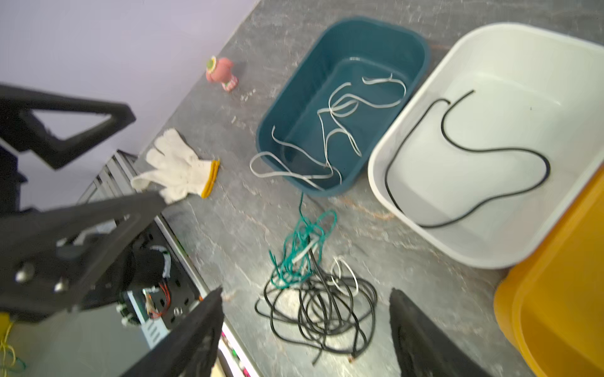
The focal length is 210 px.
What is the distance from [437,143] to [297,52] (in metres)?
0.305

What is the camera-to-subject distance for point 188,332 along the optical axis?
0.073m

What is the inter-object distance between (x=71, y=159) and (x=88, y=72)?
1.174 feet

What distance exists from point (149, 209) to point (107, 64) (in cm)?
47.1

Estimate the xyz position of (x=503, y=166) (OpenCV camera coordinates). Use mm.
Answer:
(241, -16, 257)

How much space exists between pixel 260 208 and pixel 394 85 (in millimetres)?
282

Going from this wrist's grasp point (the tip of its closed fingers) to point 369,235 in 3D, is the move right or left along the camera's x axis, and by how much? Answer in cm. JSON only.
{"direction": "right", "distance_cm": 8.9}

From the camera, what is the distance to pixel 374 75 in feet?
1.134

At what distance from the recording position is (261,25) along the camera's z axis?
47.8 centimetres

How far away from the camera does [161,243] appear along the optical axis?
399mm

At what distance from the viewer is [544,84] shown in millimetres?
253

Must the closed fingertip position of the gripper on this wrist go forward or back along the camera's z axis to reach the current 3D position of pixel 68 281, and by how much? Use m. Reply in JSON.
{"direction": "forward", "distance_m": 0.028}

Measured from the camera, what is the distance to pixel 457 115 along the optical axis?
29.0 centimetres

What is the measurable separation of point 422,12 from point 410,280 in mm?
398

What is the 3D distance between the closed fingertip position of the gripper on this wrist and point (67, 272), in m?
0.141

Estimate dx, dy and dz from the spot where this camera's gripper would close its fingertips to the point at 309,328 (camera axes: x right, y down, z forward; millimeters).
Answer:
(7, 133, 187)

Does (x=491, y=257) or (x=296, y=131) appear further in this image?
(x=296, y=131)

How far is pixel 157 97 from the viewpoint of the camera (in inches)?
19.99

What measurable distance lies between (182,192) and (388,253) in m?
0.374

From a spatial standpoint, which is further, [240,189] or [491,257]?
[240,189]

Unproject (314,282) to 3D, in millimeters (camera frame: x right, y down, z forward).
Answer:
(12, 132, 296)

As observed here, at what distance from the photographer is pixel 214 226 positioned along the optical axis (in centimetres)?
37.7

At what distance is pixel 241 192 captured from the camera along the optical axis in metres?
0.377

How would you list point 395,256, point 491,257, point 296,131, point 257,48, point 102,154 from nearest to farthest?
point 491,257
point 395,256
point 296,131
point 257,48
point 102,154

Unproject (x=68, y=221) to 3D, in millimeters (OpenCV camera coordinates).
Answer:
(-119, 19, 106)

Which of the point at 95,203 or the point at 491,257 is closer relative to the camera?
the point at 95,203

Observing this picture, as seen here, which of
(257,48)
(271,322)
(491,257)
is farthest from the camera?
(257,48)
